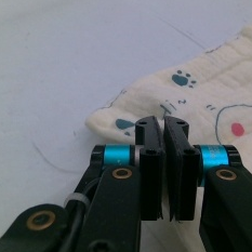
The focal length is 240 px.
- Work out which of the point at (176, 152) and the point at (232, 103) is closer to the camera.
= point at (176, 152)
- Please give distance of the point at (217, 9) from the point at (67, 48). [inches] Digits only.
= 5.8
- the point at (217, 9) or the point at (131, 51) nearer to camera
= point at (131, 51)
